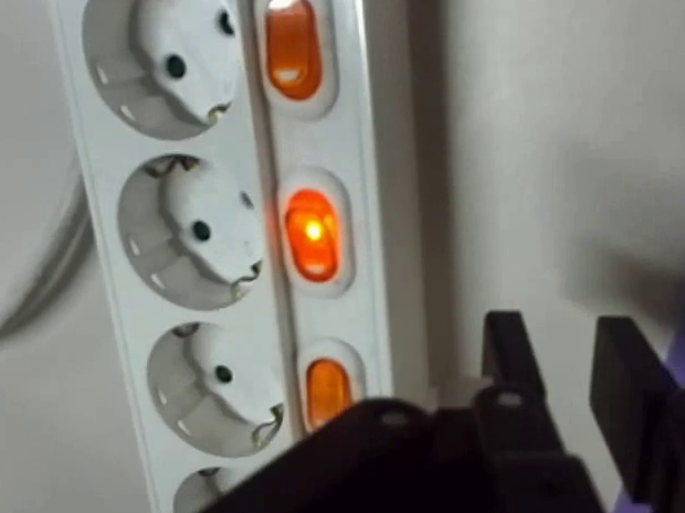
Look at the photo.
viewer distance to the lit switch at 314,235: 18.6 centimeters
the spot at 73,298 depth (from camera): 27.3 centimeters
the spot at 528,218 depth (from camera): 20.7 centimeters
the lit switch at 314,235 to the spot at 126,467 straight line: 14.9 centimeters
